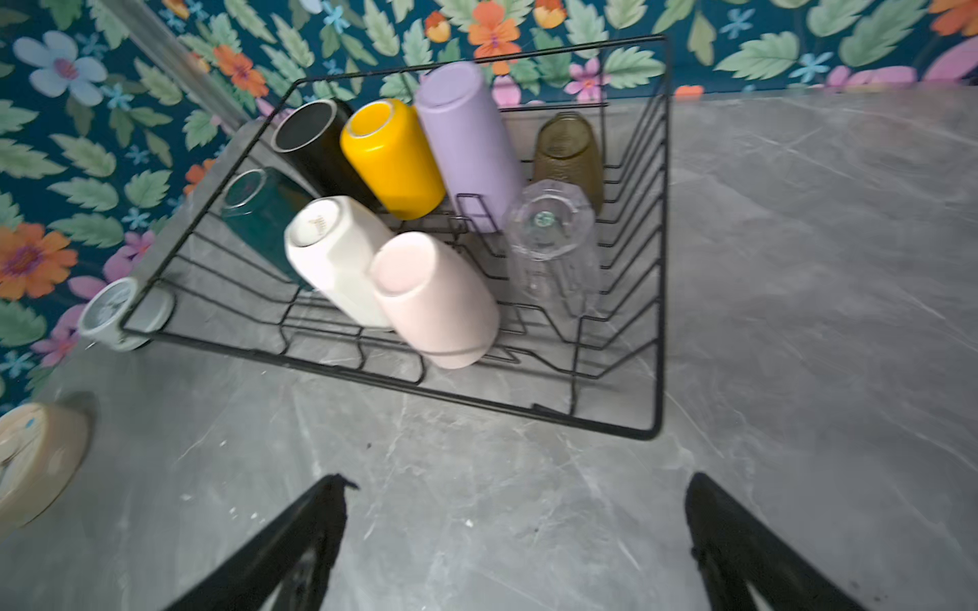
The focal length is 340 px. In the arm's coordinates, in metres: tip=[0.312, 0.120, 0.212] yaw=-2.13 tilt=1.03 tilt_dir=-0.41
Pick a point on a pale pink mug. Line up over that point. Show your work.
Pale pink mug: at (436, 300)
Spot straight below the gripper: (574, 505)
Error right in the image ≈ -0.076 m
Error up in the image ≈ 0.120 m
Image right, in the arm's axes = (cos(yaw), sin(yaw)) = (cos(-2.13), sin(-2.13)) = (-0.531, -0.848)
Image up, in the arm's axes = (-sin(yaw), cos(yaw)) = (0.848, -0.531)
Move = error right × image right + error up × image up = -0.076 × (-0.531, -0.848) + 0.120 × (0.848, -0.531) = (0.142, 0.001) m
Goal = tip + move = (0.312, 0.120) + (0.142, 0.001) = (0.454, 0.121) m
Distance to move = √(0.142² + 0.001²) = 0.142 m
Already lined up (within 0.02 m)? 0.142 ≥ 0.02, so no
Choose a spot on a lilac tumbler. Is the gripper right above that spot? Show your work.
Lilac tumbler: at (463, 126)
Spot straight below the gripper: (574, 505)
Error right in the image ≈ -0.051 m
Error up in the image ≈ 0.250 m
Image right, in the arm's axes = (cos(yaw), sin(yaw)) = (cos(-2.13), sin(-2.13)) = (-0.531, -0.848)
Image up, in the arm's axes = (-sin(yaw), cos(yaw)) = (0.848, -0.531)
Move = error right × image right + error up × image up = -0.051 × (-0.531, -0.848) + 0.250 × (0.848, -0.531) = (0.239, -0.090) m
Goal = tip + move = (0.312, 0.120) + (0.239, -0.090) = (0.551, 0.030) m
Distance to move = √(0.239² + (-0.090)²) = 0.255 m
Lined up (within 0.02 m)? 0.255 ≥ 0.02, so no
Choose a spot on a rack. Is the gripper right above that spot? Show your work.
Rack: at (545, 361)
Spot straight below the gripper: (574, 505)
Error right in the image ≈ -0.014 m
Error up in the image ≈ 0.109 m
Image right, in the arm's axes = (cos(yaw), sin(yaw)) = (cos(-2.13), sin(-2.13)) = (-0.531, -0.848)
Image up, in the arm's axes = (-sin(yaw), cos(yaw)) = (0.848, -0.531)
Move = error right × image right + error up × image up = -0.014 × (-0.531, -0.848) + 0.109 × (0.848, -0.531) = (0.100, -0.046) m
Goal = tip + move = (0.312, 0.120) + (0.100, -0.046) = (0.412, 0.074) m
Distance to move = √(0.100² + (-0.046)²) = 0.110 m
Lined up (within 0.02 m)? 0.110 ≥ 0.02, so no
